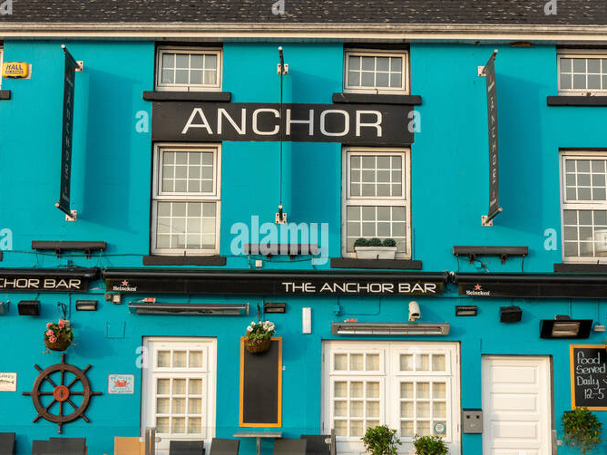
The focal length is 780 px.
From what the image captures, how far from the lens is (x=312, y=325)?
44.5 feet

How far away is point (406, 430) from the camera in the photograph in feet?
44.1

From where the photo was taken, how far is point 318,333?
13.6 meters

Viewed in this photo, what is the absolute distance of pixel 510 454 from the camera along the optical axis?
44.1ft

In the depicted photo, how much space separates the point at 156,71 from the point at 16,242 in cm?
407

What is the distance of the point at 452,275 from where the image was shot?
13694mm

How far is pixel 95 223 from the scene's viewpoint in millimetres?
13860

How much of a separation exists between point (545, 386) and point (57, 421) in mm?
8510

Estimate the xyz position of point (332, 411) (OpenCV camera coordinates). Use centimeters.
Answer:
(51, 324, 1346)

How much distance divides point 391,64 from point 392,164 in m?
1.97

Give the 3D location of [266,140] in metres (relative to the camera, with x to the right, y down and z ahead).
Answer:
(-0.68, -1.57, 14.26)

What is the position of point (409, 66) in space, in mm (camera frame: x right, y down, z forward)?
(1968, -2982, 14779)

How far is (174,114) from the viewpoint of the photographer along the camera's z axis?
1436cm

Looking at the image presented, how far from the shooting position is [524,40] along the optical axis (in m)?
14.7

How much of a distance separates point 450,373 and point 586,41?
21.9 feet

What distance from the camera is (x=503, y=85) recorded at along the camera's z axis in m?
14.6

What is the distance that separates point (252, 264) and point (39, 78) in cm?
526

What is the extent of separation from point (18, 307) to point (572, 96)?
10.7 meters
